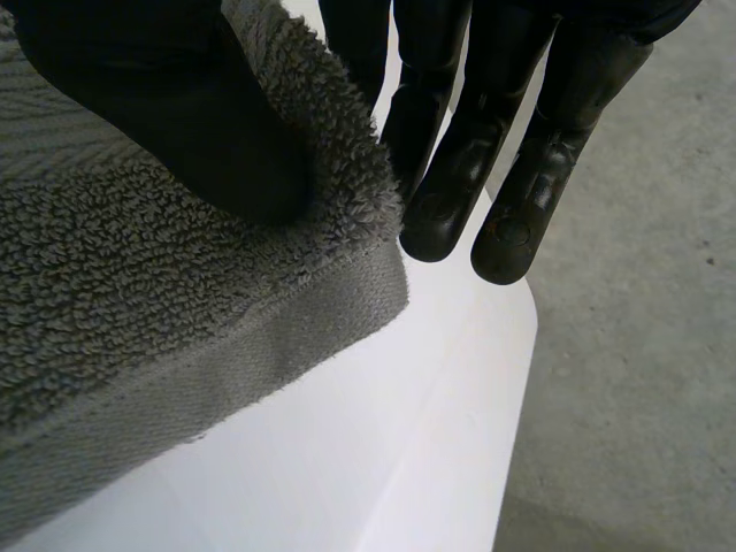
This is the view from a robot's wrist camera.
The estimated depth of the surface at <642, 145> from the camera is 21 inches.
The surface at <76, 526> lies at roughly 5 inches from the camera.
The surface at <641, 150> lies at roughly 21 inches from the camera.
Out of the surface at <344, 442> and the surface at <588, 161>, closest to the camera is the surface at <344, 442>.
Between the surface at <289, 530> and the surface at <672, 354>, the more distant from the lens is the surface at <672, 354>.
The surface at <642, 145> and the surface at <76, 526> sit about 24 inches from each other.
